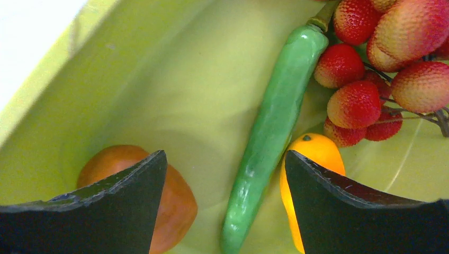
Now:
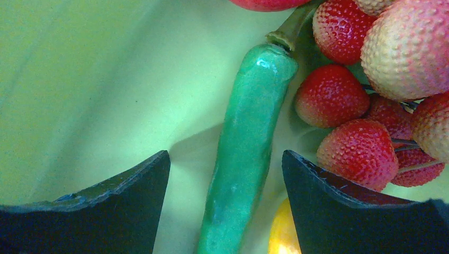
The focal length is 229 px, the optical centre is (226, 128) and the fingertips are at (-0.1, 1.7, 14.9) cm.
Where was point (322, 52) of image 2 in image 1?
[337, 36]
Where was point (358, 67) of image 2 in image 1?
[361, 47]
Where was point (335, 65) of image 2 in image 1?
[346, 45]
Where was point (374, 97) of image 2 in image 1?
[367, 71]
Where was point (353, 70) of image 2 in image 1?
[358, 49]
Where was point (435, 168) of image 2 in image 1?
[396, 124]
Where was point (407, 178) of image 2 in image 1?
[376, 133]
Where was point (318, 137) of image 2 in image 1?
[328, 95]
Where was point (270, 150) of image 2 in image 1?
[301, 100]
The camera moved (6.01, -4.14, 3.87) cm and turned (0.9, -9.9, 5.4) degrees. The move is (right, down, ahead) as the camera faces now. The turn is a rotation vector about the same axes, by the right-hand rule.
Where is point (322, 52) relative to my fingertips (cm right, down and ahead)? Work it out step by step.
Match in image 1: (337, 36)
Lens distortion: small
Without the rotation = (337, 36) rotated by (-0.9, 9.9, -5.4) degrees = (379, 18)
Parallax in x = 379 − 322 = 57 px
Pixels from centre = 379 − 226 = 153 px
Depth = (focal length × move right − pixels from centre × move ahead) ÷ parallax = (229 × 6.01 − 153 × 3.87) ÷ 57 = (1376.29 − 592.11) ÷ 57 = 784.18 ÷ 57 = 13.8 cm
Right of the camera = (x − centre x) × depth ÷ focal length = (322 − 226) × 13.8 ÷ 229 = 5.8 cm
Down from the camera = (y − centre y) × depth ÷ focal length = (52 − 128) × 13.8 ÷ 229 = -4.6 cm
Offset = (right, down, depth) − fingertips = (5.8, -4.6, 13.8) − (-0.1, 1.7, 14.9) = (5.9, -6.3, -1.1) cm
Is that point where the fingertips would close? no
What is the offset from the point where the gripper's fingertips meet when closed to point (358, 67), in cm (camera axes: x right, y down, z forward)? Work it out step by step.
Match in image 1: (361, 47)
Lens distortion: small
Without the rotation = (361, 47) rotated by (-0.9, 9.9, -5.4) degrees = (410, 25)
Parallax in x = 410 − 358 = 52 px
Pixels from centre = 410 − 226 = 184 px
Depth = (focal length × move right − pixels from centre × move ahead) ÷ parallax = (229 × 6.01 − 184 × 3.87) ÷ 52 = (1376.29 − 712.08) ÷ 52 = 664.21 ÷ 52 = 12.8 cm
Right of the camera = (x − centre x) × depth ÷ focal length = (358 − 226) × 12.8 ÷ 229 = 7.4 cm
Down from the camera = (y − centre y) × depth ÷ focal length = (67 − 128) × 12.8 ÷ 229 = -3.4 cm
Offset = (right, down, depth) − fingertips = (7.4, -3.4, 12.8) − (-0.1, 1.7, 14.9) = (7.5, -5.1, -2.1) cm
Is that point where the fingertips would close? no
